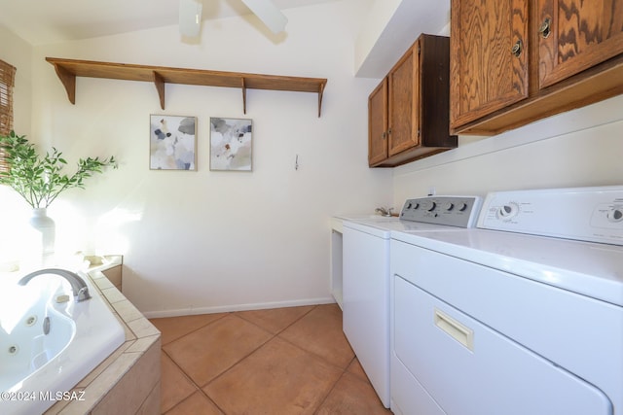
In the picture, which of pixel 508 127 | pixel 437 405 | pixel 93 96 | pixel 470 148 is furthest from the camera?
pixel 93 96

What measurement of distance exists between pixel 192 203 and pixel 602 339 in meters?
2.30

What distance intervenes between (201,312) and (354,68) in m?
2.74

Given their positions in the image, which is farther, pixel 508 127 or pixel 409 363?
pixel 508 127

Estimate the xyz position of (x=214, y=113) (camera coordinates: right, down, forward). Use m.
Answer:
(-0.88, -0.86, 2.05)

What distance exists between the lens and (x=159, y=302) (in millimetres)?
2008

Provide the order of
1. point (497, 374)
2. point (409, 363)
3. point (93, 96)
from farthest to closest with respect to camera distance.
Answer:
point (93, 96), point (409, 363), point (497, 374)

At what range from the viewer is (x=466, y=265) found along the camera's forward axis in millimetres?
647

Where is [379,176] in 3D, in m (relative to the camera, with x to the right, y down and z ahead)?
(0.69, -0.32, 2.31)

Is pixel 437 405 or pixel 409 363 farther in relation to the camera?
pixel 409 363

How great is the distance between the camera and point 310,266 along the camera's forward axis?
2227mm

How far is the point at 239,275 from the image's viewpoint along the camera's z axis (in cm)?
213

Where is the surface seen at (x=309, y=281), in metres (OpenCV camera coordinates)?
(-0.02, 0.73, 2.22)

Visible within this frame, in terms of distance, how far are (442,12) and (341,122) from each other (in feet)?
3.43

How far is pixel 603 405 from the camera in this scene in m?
0.38

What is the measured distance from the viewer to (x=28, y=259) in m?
1.63

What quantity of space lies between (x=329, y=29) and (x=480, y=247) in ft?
7.96

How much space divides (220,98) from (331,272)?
1917 mm

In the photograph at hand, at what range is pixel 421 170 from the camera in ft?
6.23

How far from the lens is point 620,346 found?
1.17 feet

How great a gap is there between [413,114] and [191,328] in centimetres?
230

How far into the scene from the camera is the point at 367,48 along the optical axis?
6.38 feet

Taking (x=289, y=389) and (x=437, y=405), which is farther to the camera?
(x=289, y=389)
